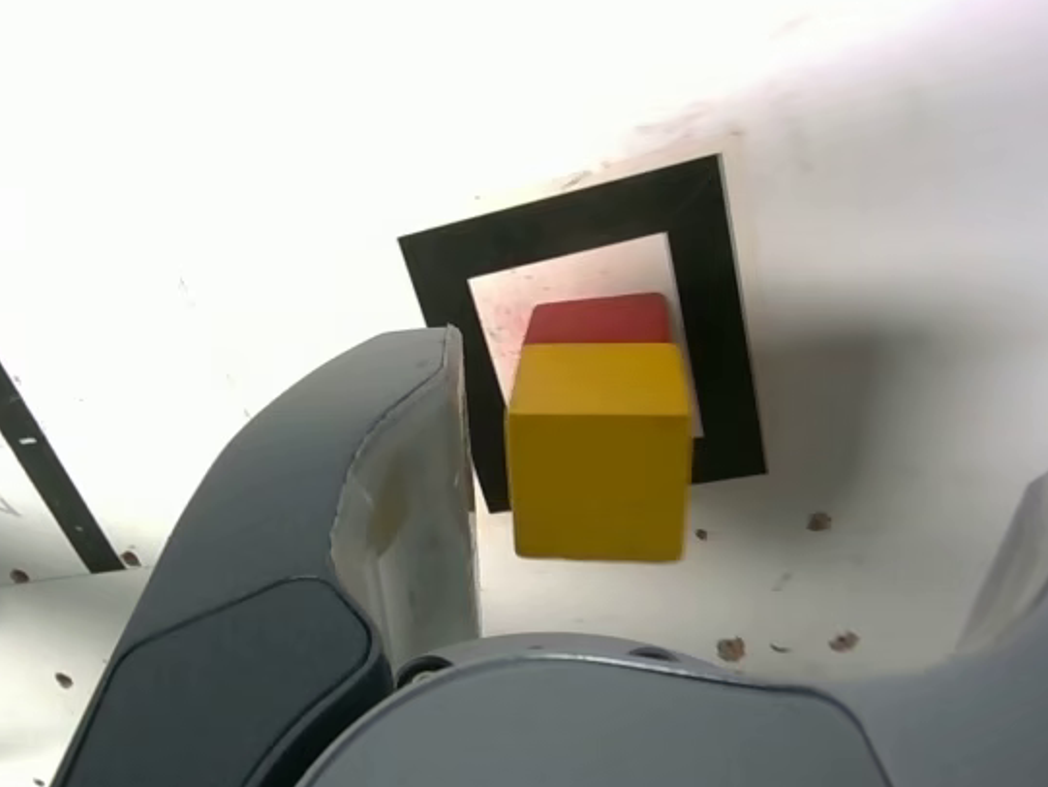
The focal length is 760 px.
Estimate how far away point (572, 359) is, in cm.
19.1
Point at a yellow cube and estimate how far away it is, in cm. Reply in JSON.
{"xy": [599, 419], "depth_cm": 16.6}
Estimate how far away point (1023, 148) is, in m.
0.193
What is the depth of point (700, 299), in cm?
22.8
